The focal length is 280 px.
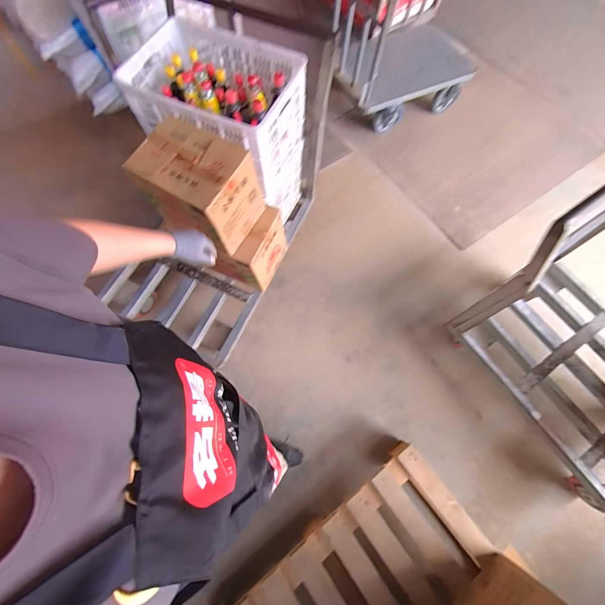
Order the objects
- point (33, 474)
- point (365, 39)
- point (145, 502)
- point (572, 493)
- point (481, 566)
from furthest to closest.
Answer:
point (365, 39) > point (572, 493) > point (481, 566) > point (145, 502) > point (33, 474)

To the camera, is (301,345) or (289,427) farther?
(301,345)

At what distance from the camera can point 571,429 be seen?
1.097 m

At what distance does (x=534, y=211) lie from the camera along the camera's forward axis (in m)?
1.685

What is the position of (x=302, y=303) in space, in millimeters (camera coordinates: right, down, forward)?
(-1, 6, 1452)

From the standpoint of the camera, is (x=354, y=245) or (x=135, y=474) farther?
(x=354, y=245)

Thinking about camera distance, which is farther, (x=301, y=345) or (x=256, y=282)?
(x=301, y=345)

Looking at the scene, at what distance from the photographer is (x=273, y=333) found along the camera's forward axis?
1410 mm

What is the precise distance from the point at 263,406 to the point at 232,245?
74.6 cm

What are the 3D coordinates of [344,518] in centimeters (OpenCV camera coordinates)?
(15.4, 79.3, 103.6)

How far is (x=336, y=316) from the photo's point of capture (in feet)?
4.716

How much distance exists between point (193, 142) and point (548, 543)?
1.939 m

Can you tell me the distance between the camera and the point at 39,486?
0.154 meters

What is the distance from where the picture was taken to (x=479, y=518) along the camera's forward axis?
112.9 cm

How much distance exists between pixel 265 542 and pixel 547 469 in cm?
119.9

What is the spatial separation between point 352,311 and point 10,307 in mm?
1334

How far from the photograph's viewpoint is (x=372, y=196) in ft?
5.416

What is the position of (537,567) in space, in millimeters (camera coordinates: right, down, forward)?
(908, 1022, 1091)

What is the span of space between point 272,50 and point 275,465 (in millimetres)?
1266

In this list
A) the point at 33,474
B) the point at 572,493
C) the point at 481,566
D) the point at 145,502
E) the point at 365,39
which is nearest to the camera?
the point at 33,474

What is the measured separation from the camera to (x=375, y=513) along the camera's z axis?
1.037 m

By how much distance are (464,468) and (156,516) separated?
1.378 meters

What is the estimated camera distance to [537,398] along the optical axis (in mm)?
1212
